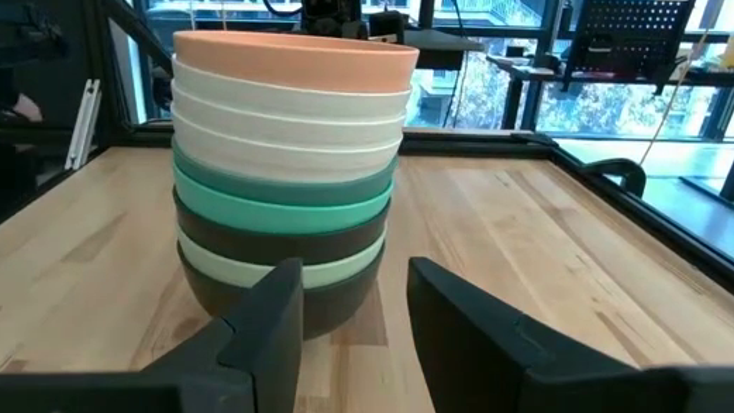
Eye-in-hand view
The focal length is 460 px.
Q1. What's the z-distance of the white bowl @ [250, 96] from the camera? Roughly is fine.
A1. Around 229 millimetres

Q2. Is the teal bowl @ [250, 216] within 26 millimetres of the gripper's line of approach? Reply YES or NO.
A2. NO

Q3. Operator question: is the white bowl @ [250, 96] on the right of the gripper? Reply YES or NO.
A3. NO

Q4. At what distance from the camera does the teal bowl @ [250, 216] appear? Roughly is fine.
A4. Around 255 millimetres

